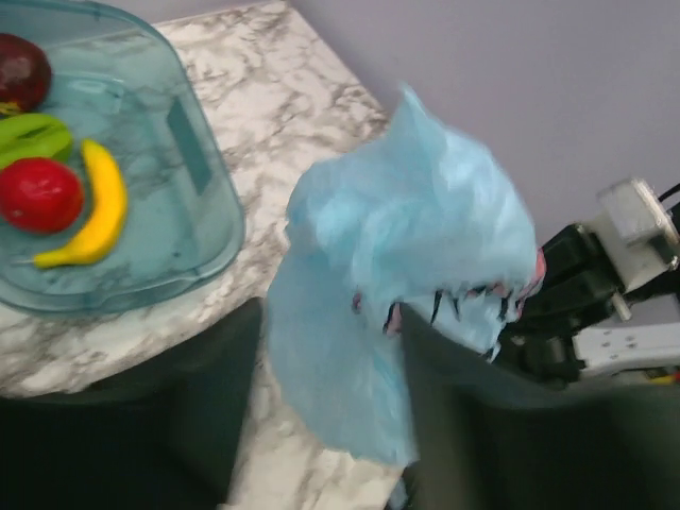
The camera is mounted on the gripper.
Identify the one nearer the gripper fingertips: the plastic bag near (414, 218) or the banana near (96, 239).
The plastic bag

